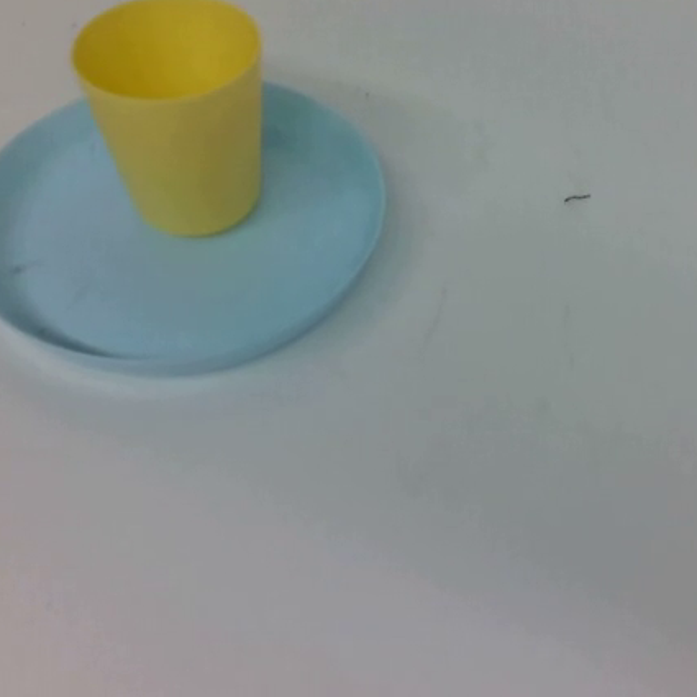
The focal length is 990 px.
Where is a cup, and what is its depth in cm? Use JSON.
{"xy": [181, 113], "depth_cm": 38.8}
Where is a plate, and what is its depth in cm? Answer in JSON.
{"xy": [274, 279], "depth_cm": 44.0}
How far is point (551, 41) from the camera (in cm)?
55.1
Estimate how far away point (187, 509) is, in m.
0.37
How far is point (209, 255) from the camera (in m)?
0.45
